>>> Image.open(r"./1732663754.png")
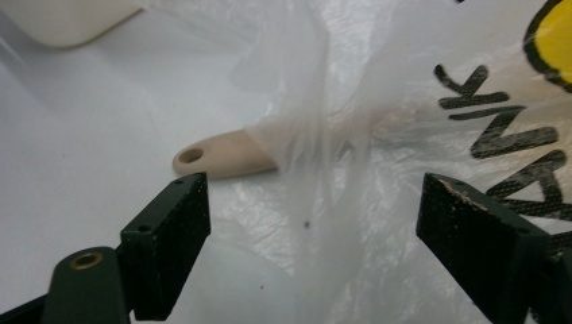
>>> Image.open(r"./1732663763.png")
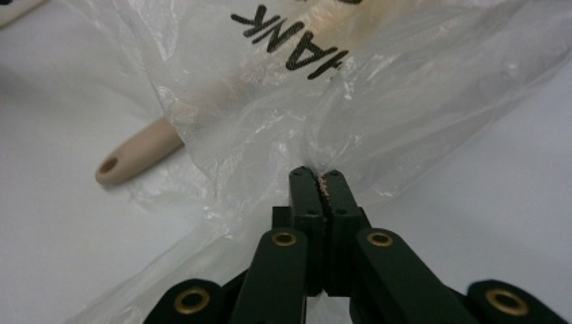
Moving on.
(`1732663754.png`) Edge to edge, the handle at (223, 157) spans 2.2 cm.
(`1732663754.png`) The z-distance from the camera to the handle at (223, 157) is 14.4 cm.
